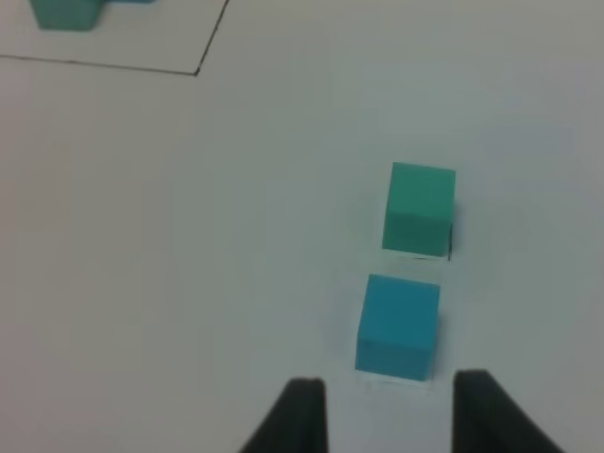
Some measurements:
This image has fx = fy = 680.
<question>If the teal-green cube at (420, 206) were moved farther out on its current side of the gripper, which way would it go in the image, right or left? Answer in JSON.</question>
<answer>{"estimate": "right"}</answer>
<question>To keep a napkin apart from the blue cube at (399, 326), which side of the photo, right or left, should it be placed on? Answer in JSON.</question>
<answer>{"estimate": "left"}</answer>
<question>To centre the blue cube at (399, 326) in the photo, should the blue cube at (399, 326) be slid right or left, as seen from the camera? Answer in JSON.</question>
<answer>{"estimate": "left"}</answer>
